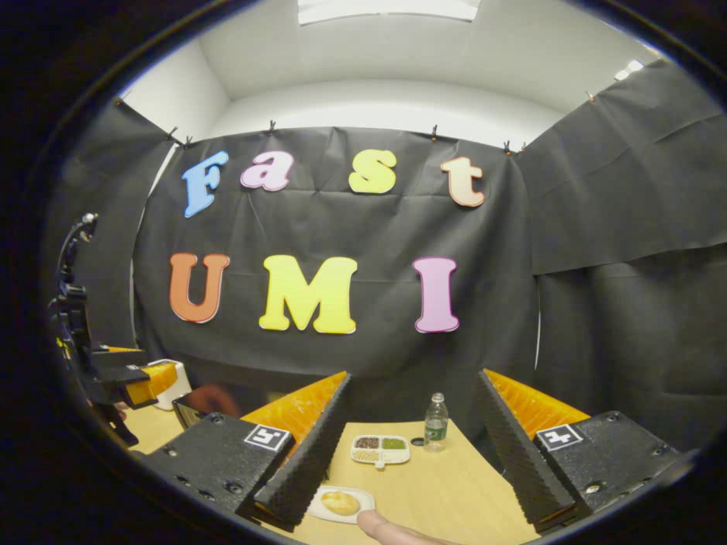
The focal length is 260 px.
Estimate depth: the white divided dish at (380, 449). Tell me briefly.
Around 0.551 m.
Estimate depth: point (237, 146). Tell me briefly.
Around 1.001 m.
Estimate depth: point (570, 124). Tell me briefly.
Around 0.604 m.
